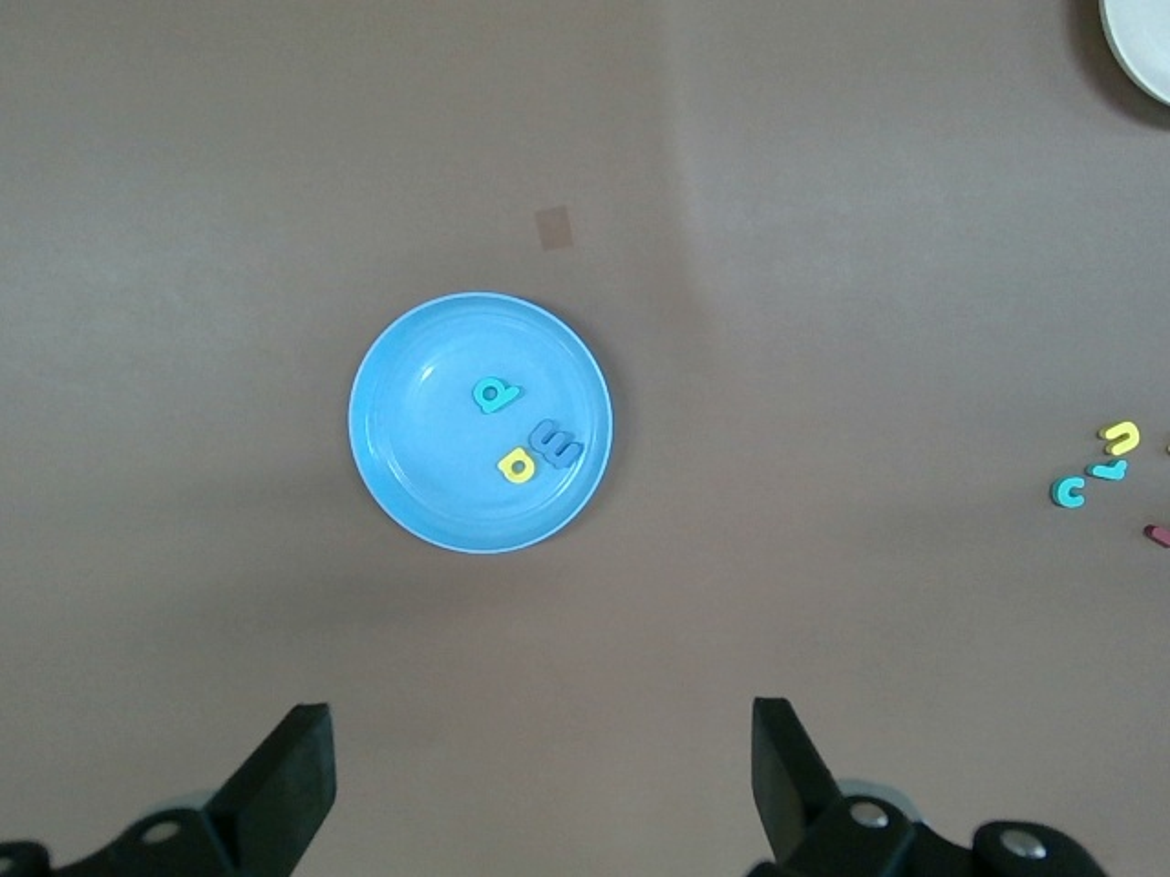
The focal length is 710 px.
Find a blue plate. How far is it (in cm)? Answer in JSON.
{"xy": [481, 412], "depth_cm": 55.2}
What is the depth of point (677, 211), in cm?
53.4
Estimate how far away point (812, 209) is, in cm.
53.4
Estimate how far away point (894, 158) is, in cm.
52.8
